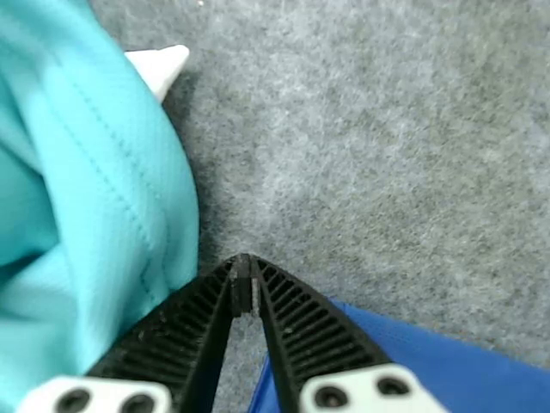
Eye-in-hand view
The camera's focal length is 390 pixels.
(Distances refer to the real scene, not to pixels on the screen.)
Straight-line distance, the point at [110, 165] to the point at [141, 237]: 0.018 m.
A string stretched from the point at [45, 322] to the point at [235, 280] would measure 0.048 m.
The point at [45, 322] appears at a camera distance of 0.094 m.
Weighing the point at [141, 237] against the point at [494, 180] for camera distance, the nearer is the point at [141, 237].
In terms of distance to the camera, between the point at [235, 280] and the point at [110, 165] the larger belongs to the point at [235, 280].
